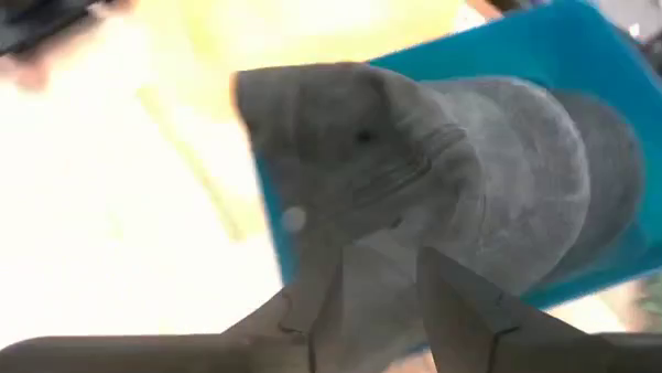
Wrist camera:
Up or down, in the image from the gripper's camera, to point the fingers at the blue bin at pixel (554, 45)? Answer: Up.
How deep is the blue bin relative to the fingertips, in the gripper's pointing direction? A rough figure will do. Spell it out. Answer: One hundred ninety-seven millimetres.
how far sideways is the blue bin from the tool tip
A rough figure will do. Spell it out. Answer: One hundred forty-three millimetres right.
